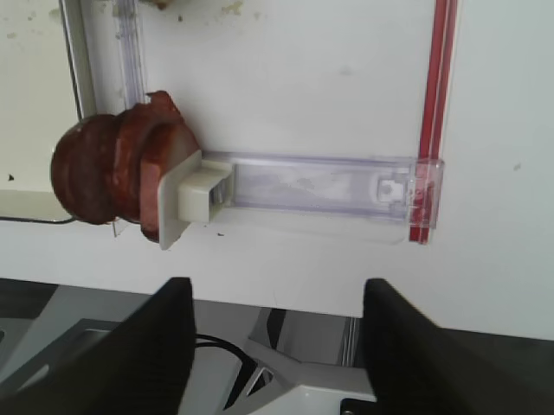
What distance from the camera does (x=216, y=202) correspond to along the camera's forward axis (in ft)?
0.736

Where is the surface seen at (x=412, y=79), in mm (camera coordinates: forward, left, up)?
(214, -67, 58)

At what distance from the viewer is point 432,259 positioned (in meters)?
0.246

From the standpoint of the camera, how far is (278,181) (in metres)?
0.245

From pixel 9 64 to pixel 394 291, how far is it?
255 mm

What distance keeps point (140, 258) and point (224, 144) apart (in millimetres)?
102

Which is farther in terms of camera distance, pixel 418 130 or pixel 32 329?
pixel 32 329

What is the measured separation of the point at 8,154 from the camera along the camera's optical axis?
0.270m

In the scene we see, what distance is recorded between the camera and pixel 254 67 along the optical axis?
0.743ft

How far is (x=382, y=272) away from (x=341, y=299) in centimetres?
3.2

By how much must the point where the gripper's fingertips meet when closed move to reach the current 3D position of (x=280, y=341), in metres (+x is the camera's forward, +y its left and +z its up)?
(0.476, -0.002, -0.173)

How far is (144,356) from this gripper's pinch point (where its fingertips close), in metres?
0.046

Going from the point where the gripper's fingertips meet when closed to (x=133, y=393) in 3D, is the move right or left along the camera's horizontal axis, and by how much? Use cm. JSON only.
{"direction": "left", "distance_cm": 2.6}

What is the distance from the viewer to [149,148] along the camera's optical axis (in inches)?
7.48

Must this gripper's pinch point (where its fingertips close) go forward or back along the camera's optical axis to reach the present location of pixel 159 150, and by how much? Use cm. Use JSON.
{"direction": "forward", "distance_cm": 7.2}

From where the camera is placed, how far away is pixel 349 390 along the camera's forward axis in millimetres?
258

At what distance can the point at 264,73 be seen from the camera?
22.6 centimetres

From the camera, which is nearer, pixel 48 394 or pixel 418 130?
pixel 48 394

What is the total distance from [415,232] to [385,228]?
16mm

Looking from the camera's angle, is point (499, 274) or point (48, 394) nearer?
point (48, 394)

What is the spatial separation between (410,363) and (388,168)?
15.8cm

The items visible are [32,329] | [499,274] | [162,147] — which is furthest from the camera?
[32,329]

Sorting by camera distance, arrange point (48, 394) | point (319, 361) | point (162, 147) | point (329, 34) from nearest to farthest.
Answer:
1. point (48, 394)
2. point (162, 147)
3. point (329, 34)
4. point (319, 361)

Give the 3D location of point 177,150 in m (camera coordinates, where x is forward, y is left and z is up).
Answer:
(0.203, 0.049, 0.021)

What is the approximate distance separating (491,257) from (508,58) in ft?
0.350

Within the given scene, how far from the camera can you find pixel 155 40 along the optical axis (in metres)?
0.231

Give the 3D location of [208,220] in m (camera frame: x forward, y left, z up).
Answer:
(0.211, 0.036, -0.013)
